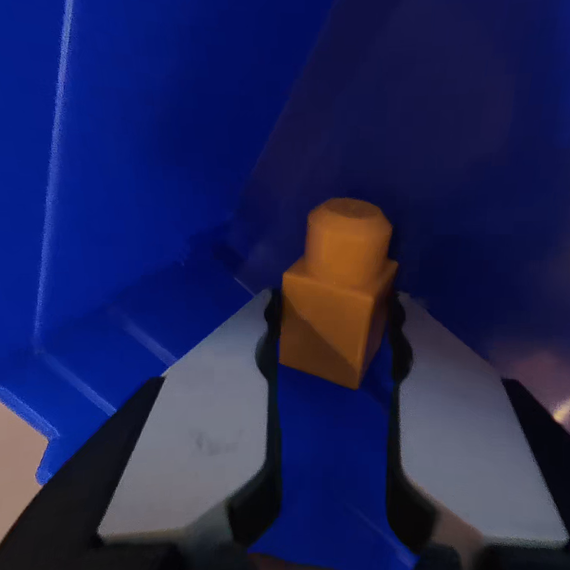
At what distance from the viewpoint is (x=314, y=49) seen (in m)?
0.131

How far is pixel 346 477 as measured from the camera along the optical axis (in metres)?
0.149

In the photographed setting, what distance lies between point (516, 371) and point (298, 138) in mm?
114

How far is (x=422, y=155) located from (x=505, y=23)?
37 millimetres

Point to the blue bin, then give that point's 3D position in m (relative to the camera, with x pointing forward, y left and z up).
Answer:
[164, 54], at (0.095, 0.024, 0.046)

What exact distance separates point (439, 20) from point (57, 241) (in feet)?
0.370

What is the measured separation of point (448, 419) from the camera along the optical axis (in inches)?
3.02

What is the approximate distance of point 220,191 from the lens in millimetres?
154

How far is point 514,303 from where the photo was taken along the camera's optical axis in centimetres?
13.1

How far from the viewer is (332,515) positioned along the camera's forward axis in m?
0.140

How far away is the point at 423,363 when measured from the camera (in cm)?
9.3

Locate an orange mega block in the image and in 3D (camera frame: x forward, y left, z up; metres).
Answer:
(337, 298), at (0.129, -0.017, -0.005)

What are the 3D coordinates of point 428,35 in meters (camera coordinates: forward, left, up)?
(0.115, -0.039, 0.066)

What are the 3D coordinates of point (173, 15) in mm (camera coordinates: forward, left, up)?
(90, 20, 51)

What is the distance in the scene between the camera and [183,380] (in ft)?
0.309
